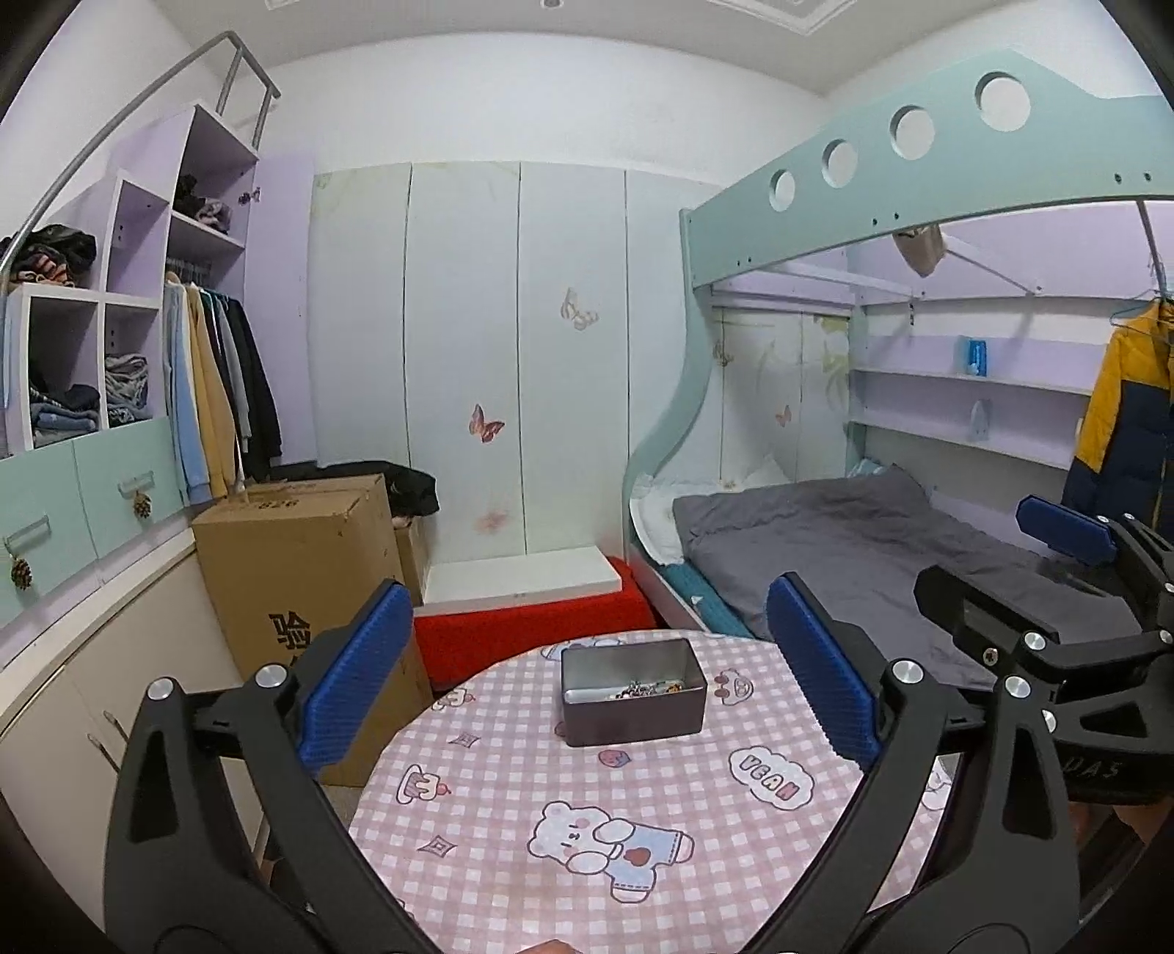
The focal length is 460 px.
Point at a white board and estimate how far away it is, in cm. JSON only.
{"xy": [572, 269], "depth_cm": 149.9}
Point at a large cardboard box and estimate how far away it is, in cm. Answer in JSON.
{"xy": [291, 558], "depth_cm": 76.4}
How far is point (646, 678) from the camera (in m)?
0.481
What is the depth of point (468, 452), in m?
1.527
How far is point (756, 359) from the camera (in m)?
1.721
